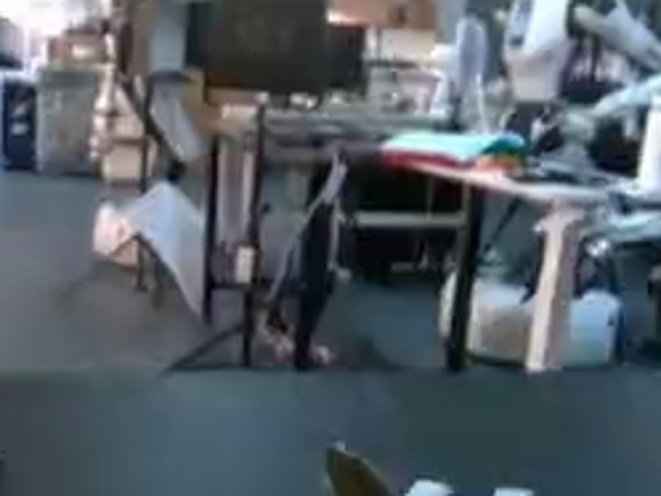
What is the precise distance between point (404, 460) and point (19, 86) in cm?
595.9

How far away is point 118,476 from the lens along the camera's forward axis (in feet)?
1.73

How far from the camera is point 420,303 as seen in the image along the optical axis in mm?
3898

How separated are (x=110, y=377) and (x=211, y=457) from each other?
0.15 metres

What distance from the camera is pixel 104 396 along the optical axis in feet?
2.09

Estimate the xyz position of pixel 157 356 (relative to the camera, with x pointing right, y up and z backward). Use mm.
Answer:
(-610, -385, -3048)

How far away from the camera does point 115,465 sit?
1.781 ft

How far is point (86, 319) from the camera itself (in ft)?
10.97

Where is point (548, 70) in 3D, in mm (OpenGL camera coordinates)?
(698, 594, -3180)

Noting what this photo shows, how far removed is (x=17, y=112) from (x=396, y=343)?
3832mm

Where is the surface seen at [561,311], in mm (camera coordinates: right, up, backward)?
(487, -141, -2087)

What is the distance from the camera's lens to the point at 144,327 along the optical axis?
334.2cm

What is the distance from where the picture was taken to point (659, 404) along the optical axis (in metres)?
0.74

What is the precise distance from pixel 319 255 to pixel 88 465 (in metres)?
2.09

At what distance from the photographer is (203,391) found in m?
0.67

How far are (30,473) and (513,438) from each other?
332 millimetres

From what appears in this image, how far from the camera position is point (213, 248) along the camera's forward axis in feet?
12.19
